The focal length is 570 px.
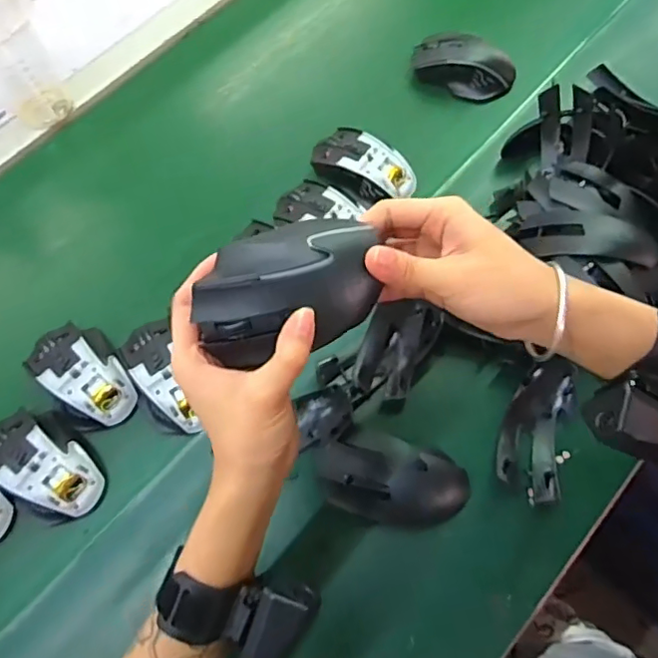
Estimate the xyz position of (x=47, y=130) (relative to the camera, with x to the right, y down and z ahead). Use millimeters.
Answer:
(-333, -235, 668)

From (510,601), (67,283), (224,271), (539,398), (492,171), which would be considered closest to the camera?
(224,271)

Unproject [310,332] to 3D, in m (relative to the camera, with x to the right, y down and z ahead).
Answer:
(-0.010, 0.002, 0.307)

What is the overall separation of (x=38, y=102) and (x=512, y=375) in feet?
1.946

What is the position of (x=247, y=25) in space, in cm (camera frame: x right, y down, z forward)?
(-10.5, -39.3, 73.3)

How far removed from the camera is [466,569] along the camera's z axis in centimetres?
44.5

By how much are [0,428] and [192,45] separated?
1.682 feet

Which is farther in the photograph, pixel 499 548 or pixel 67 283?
pixel 67 283

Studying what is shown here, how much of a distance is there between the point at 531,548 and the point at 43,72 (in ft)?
2.260

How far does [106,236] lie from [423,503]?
1.690ft

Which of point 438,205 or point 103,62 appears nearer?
point 438,205

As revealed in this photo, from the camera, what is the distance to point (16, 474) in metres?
0.477

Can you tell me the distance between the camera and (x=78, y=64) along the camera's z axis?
71.5cm

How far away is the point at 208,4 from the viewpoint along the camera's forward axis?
29.32 inches

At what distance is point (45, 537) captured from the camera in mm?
488

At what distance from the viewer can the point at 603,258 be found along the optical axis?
49.1cm

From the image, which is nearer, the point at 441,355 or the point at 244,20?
the point at 441,355

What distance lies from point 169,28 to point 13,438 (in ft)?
1.782

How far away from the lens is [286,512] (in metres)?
0.479

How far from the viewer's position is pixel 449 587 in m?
0.441

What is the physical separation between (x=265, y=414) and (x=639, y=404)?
8.28 inches

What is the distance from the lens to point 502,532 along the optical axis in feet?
1.498

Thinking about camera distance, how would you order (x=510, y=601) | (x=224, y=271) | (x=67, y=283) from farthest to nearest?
(x=67, y=283) → (x=510, y=601) → (x=224, y=271)
